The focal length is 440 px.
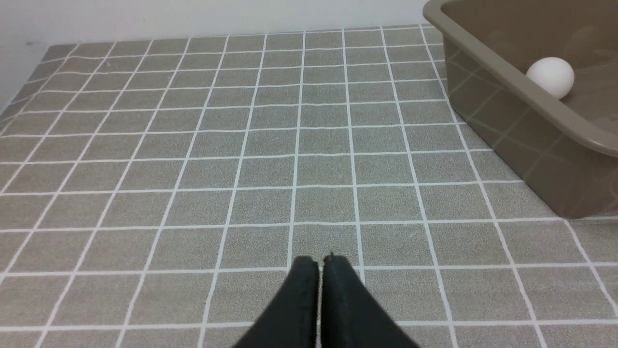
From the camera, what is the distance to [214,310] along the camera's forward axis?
0.858ft

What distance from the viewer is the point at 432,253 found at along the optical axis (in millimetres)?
288

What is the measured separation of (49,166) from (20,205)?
0.044 meters

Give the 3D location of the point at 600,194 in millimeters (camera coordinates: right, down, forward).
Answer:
(185, 9, 281)

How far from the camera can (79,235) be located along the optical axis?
12.12 inches

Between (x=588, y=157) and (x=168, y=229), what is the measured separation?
0.898 ft

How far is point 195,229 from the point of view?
1.013ft

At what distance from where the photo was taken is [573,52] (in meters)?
0.428

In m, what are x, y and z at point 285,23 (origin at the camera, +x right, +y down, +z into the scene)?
(-0.031, -0.188, 0.529)

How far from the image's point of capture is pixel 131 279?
0.280 meters

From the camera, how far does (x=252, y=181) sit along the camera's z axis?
343mm

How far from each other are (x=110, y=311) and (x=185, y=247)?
0.194 feet

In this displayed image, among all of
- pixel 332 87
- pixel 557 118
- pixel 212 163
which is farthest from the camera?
pixel 332 87

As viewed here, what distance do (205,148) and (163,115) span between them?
7.0 cm

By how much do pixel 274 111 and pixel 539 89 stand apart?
227 millimetres

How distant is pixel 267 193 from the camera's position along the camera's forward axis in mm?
334

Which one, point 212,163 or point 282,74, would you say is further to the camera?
point 282,74

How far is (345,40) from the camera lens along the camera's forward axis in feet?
1.688

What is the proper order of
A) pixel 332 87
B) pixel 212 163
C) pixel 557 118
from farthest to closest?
pixel 332 87 → pixel 212 163 → pixel 557 118

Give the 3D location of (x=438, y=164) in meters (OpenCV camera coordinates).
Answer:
(0.103, -0.012, 0.352)

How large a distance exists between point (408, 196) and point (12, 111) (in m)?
0.385

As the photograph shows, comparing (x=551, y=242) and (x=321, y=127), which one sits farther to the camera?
(x=321, y=127)
